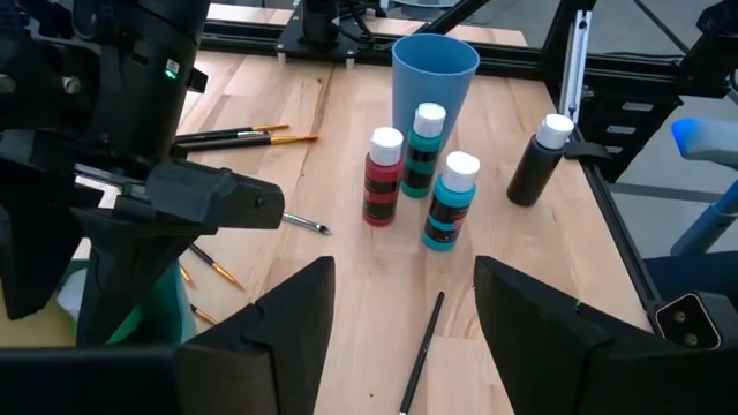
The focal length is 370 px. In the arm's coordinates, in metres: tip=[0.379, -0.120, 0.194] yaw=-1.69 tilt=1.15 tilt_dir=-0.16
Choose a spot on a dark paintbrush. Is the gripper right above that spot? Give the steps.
Dark paintbrush: at (421, 353)
Where the gripper would land: below the picture
Error right in the picture ≈ 0.044 m
Error up in the picture ≈ 0.065 m
Picture right, in the arm's axes = (cos(yaw), sin(yaw)) = (cos(-1.69), sin(-1.69)) = (-0.119, -0.993)
Picture up, in the arm's axes = (-sin(yaw), cos(yaw)) = (0.993, -0.119)
Move = error right × picture right + error up × picture up = 0.044 × (-0.119, -0.993) + 0.065 × (0.993, -0.119) = (0.059, -0.051) m
Target = tip + move = (0.379, -0.120) + (0.059, -0.051) = (0.438, -0.171) m
Length of the move = √(0.059² + (-0.051)²) = 0.078 m
Lined up (within 0.02 m)? 0.078 ≥ 0.02, so no
